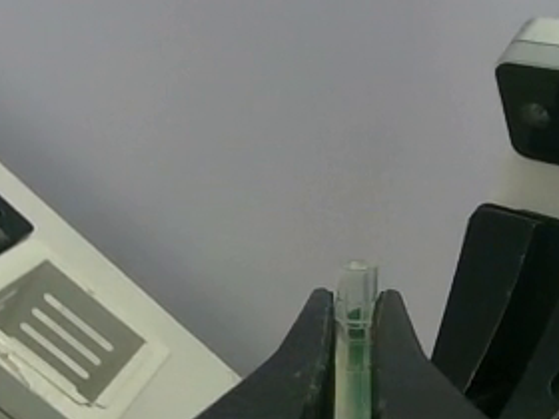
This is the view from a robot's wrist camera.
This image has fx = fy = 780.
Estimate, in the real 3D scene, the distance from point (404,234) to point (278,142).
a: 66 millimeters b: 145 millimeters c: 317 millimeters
b: 145 millimeters
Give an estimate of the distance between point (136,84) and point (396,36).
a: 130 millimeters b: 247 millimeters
b: 247 millimeters
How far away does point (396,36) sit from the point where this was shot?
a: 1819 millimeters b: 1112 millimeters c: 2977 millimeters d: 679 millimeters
d: 679 millimeters
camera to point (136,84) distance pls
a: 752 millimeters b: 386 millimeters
a: 752 millimeters
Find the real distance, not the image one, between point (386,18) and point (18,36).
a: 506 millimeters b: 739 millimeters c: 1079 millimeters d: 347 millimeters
d: 347 millimeters
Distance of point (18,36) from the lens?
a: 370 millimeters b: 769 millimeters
b: 769 millimeters
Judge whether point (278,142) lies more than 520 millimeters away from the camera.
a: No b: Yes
b: Yes
